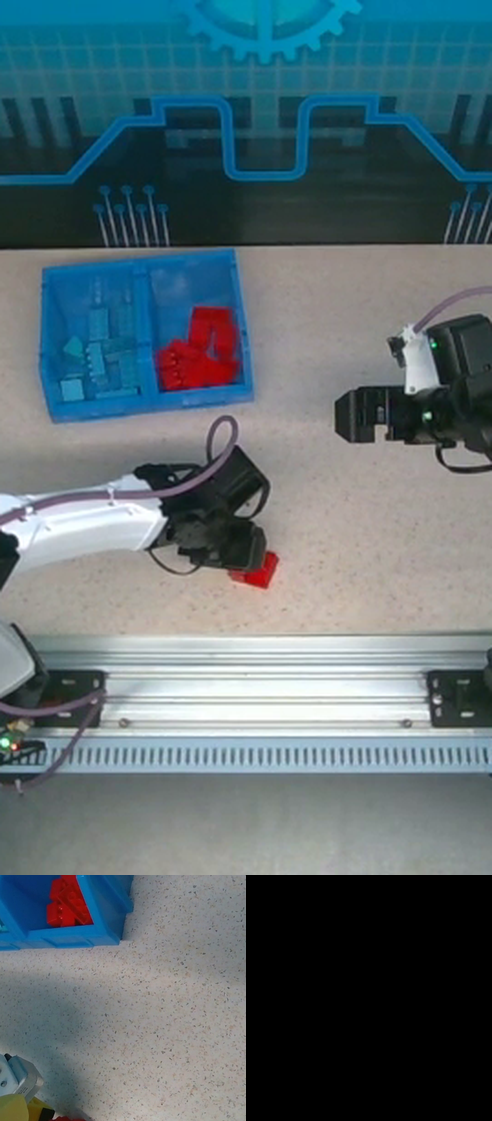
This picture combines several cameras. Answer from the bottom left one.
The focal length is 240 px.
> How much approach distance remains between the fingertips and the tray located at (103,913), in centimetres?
approx. 23.8 cm
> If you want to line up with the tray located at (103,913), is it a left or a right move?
left
